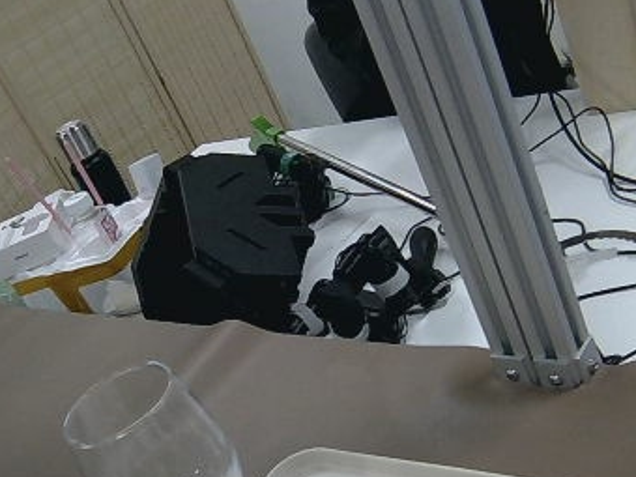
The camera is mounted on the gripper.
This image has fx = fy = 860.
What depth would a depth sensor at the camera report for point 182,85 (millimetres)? 2561
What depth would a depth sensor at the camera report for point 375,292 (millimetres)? 895
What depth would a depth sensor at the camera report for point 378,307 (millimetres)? 902
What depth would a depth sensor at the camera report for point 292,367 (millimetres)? 768
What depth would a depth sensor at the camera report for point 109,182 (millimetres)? 1418
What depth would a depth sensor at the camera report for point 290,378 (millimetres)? 755
